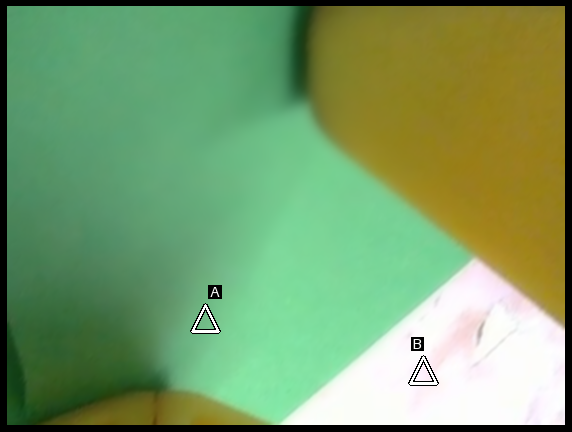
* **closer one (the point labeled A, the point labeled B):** the point labeled A
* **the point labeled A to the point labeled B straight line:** 6 cm
